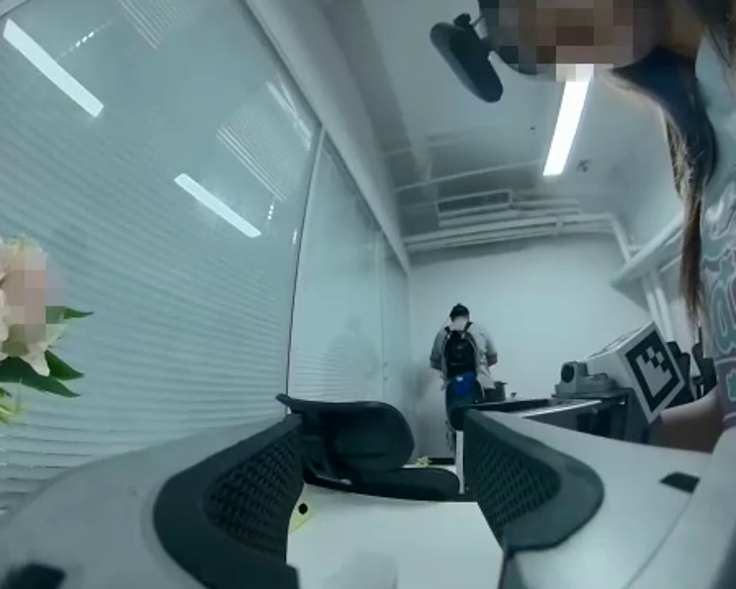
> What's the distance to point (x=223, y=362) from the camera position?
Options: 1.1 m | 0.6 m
0.6 m
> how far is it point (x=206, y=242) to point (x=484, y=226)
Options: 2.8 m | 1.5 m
2.8 m
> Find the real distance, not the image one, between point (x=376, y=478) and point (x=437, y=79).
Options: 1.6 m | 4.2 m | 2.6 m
2.6 m
